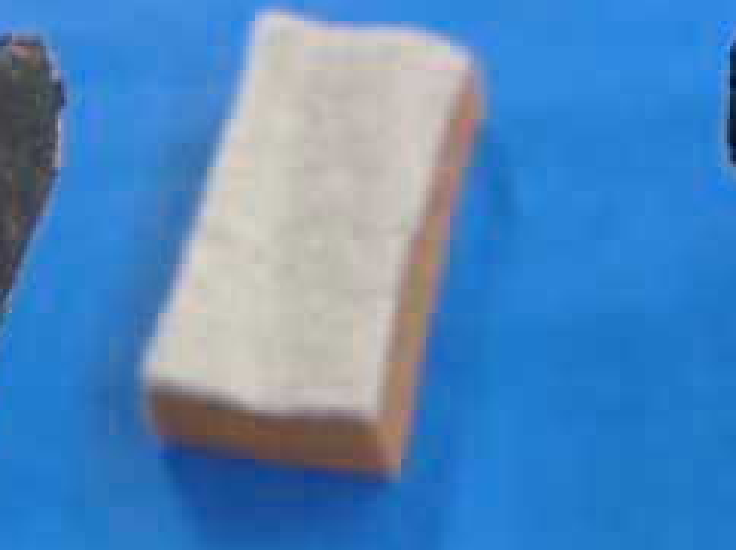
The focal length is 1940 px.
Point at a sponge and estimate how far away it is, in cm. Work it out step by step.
Position in the image: (317, 238)
Endpoints: (261, 461), (359, 28)
Size in pixels = sqrt((359 - 261)^2 + (461 - 28)^2) = 444 px
True size ≈ 10.9 cm
Distance from the camera = focal length * true size / size in pixels = 1940 * 10.9 / 444 = 47.6 cm
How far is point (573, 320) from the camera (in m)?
0.460
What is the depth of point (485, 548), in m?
0.428
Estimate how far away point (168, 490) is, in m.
0.444
